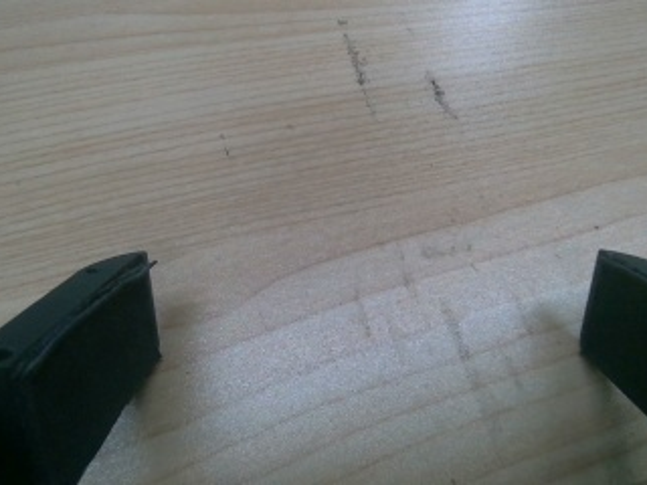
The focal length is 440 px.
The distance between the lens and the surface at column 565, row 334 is 4 in.
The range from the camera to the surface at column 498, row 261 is 4 in.
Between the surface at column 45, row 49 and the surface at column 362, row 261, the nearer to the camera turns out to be the surface at column 362, row 261.
